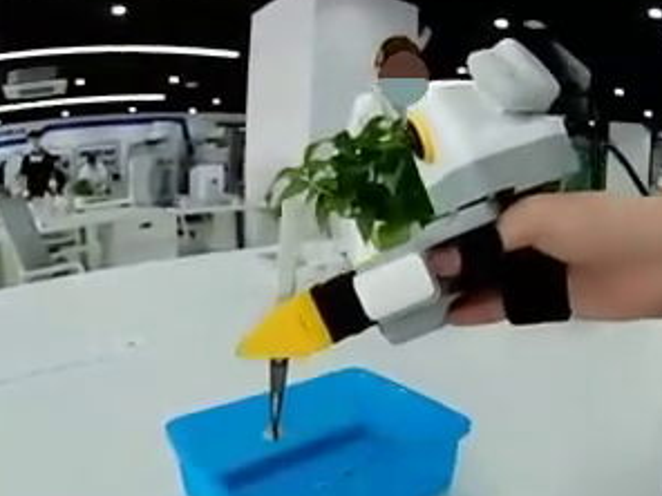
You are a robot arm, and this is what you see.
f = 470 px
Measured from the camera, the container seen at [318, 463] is 31.7 cm away.
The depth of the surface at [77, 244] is 241.1 cm.
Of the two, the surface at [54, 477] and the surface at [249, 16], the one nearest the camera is the surface at [54, 477].
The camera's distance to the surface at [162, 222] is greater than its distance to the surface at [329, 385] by 231.7 cm.
